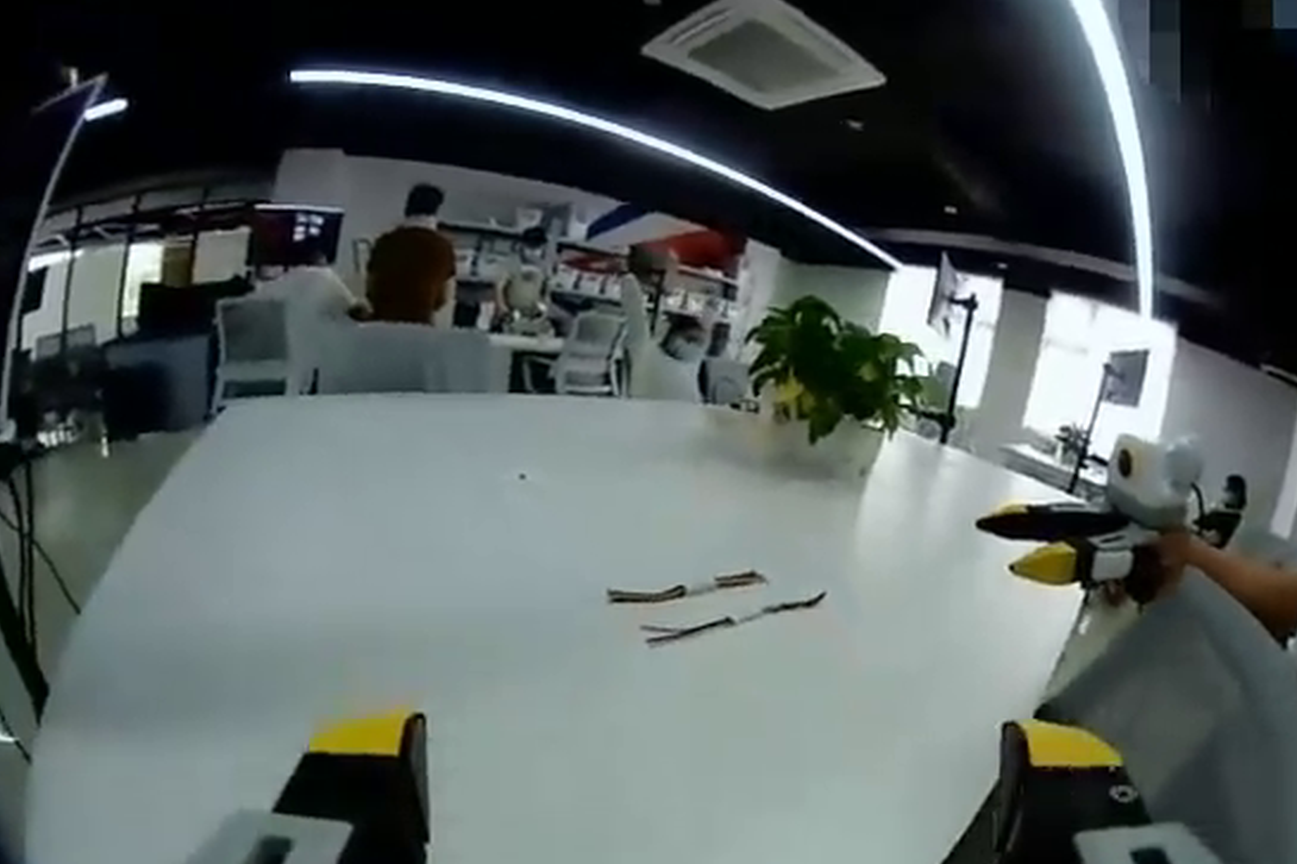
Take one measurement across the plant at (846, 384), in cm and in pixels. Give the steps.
Real size ≈ 33.1 cm
Opposite edges: (748, 338), (901, 411)
Apparent size = sqrt((901 - 748)^2 + (411 - 338)^2) = 170 px
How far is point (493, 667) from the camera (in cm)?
27.8
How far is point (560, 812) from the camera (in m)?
0.193
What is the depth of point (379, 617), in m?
0.286
